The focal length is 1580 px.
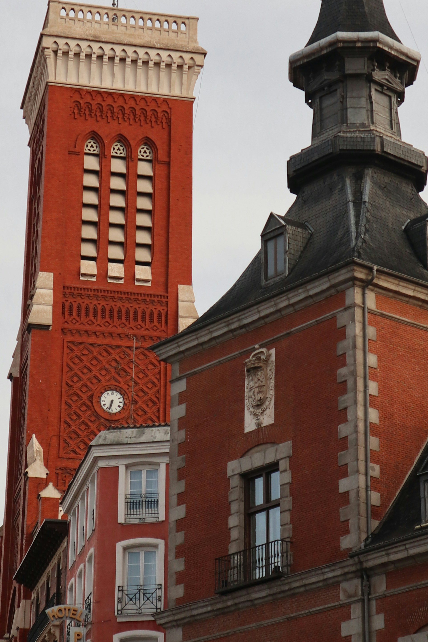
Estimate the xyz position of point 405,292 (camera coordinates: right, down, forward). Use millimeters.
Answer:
(4030, -598, 33240)

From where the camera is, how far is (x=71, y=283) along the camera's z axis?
70.6m

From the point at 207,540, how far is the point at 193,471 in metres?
1.74

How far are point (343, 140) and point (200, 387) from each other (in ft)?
22.0

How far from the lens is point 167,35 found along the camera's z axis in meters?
76.3

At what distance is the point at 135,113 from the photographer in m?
74.5

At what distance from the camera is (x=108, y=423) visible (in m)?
68.2

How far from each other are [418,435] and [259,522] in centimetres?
380

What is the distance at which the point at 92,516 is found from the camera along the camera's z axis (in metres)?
49.7

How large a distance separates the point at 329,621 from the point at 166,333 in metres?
40.4

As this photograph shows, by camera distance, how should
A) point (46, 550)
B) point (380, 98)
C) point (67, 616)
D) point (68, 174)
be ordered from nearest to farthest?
point (380, 98)
point (67, 616)
point (46, 550)
point (68, 174)

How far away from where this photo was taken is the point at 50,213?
71393 millimetres

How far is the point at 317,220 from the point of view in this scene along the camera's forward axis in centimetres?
3635

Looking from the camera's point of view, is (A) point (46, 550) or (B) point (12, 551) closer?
(A) point (46, 550)

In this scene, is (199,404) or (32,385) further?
(32,385)

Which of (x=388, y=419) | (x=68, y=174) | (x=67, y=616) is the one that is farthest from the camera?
(x=68, y=174)

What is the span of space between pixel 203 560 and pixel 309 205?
8764 millimetres

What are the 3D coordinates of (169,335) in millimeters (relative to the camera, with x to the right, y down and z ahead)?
(-1825, 601, 65201)

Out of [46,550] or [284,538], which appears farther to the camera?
[46,550]

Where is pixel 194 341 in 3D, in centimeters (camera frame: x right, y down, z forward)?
(-44, 47, 3602)

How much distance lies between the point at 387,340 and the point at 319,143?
263 inches

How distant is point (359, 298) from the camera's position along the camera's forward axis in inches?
1277

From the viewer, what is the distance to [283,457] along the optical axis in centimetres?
3284
